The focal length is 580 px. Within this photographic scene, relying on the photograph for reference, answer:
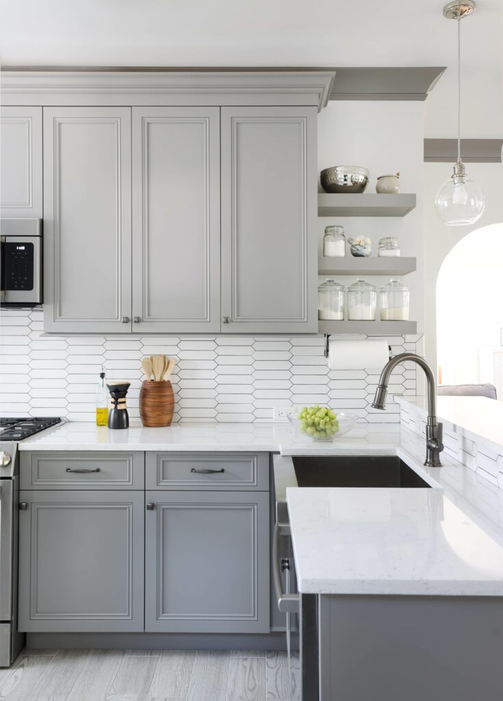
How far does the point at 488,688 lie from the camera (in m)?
1.06

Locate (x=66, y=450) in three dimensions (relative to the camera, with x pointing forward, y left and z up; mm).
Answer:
(2443, 782, -420)

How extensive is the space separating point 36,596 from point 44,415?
0.96 m

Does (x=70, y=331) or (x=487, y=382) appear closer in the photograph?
(x=70, y=331)

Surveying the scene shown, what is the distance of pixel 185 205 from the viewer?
8.92ft

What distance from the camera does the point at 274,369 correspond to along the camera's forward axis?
3.07m

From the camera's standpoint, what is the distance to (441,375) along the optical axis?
777 cm

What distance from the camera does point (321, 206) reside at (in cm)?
280

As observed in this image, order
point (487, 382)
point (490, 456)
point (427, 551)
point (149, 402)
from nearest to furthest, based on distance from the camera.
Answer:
point (427, 551)
point (490, 456)
point (149, 402)
point (487, 382)

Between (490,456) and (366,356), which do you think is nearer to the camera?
(490,456)

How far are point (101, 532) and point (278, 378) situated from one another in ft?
3.84

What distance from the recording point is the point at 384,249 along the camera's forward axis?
2857mm

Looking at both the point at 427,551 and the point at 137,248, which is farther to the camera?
the point at 137,248

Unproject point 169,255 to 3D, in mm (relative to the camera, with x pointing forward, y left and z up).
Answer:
(2717, 385, 444)

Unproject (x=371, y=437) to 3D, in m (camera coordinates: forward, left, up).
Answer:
(2.65, -0.55, -0.40)

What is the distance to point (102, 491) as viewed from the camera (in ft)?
8.07

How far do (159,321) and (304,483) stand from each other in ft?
3.27

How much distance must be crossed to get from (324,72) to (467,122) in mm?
1331

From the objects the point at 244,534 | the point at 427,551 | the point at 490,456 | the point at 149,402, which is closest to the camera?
the point at 427,551

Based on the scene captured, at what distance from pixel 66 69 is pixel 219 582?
251 centimetres

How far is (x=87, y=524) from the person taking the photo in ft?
8.07

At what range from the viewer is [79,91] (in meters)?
2.69

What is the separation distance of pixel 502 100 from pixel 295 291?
1.69 m
